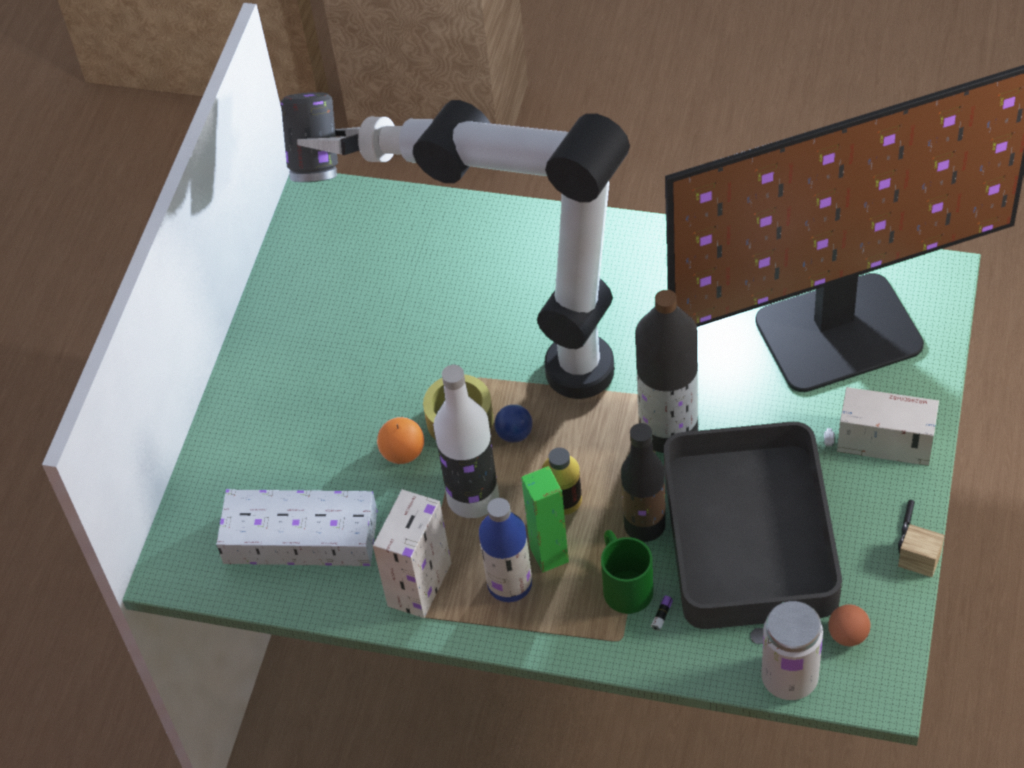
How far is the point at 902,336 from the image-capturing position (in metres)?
3.092

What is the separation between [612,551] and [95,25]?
210.4 cm

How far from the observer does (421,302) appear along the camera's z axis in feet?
10.544

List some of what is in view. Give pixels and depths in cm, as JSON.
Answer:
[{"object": "battery", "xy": [662, 613], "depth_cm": 283.5}, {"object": "bin", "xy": [750, 523], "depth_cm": 292.4}]

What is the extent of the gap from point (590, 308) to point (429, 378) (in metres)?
0.316

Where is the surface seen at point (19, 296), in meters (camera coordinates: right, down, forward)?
(-1.007, -0.179, 4.184)

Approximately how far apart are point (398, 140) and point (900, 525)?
898mm

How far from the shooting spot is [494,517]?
8.967ft

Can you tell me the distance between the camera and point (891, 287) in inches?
123.96

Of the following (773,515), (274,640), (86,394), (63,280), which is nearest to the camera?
(86,394)

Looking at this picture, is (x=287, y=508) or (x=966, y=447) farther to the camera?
(x=966, y=447)

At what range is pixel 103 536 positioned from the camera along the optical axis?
111.34 inches

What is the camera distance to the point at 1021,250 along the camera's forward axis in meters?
4.059

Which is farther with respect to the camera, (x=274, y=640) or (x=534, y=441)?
(x=274, y=640)

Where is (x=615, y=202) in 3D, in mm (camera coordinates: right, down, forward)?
(213, -374, 4214)

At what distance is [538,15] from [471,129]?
1.807 metres

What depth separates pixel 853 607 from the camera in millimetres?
2774

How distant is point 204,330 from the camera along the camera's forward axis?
122.31 inches
